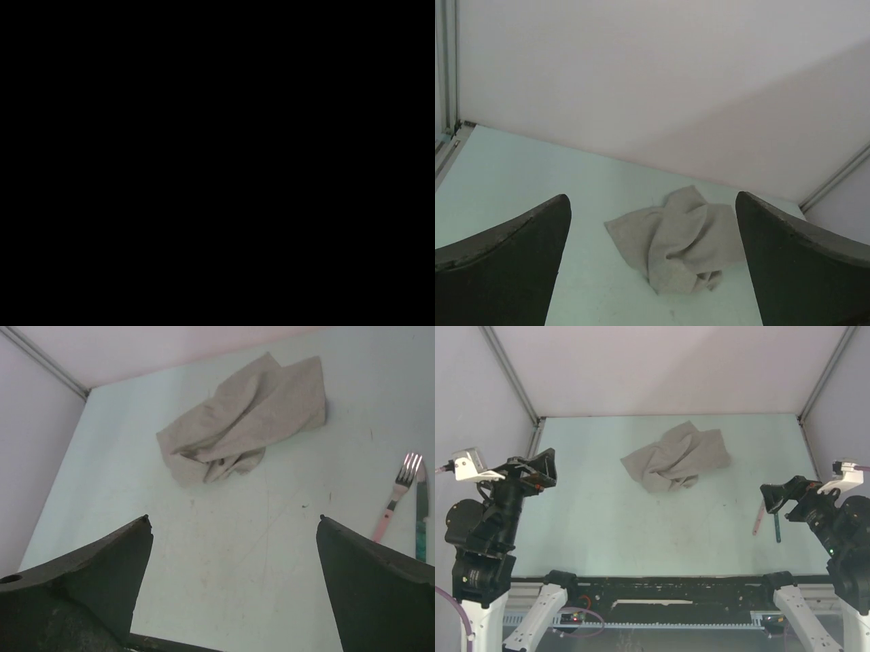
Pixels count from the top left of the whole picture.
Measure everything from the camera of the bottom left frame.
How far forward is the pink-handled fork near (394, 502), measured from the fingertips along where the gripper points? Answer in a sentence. Projected onto the approach axis, the distance from the fingertips to the pink-handled fork near (394, 502) comes to 19.5 centimetres.
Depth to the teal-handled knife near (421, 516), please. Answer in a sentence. The teal-handled knife near (421, 516) has a depth from the camera of 44.1 centimetres.
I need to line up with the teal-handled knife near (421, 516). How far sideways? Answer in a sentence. I need to move sideways to line up with the teal-handled knife near (421, 516), and the move is 28.3 centimetres to the right.
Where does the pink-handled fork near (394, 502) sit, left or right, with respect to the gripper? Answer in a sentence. From the hand's current position, the pink-handled fork near (394, 502) is to the right.
